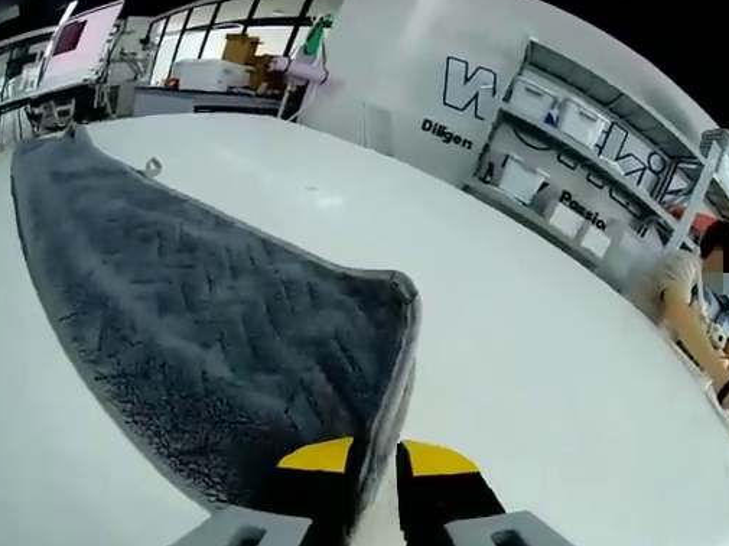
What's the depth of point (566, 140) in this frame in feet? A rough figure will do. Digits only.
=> 5
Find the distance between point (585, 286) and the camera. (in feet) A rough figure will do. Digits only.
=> 2
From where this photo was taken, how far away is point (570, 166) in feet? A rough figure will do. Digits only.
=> 6
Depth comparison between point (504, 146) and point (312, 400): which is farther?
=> point (504, 146)
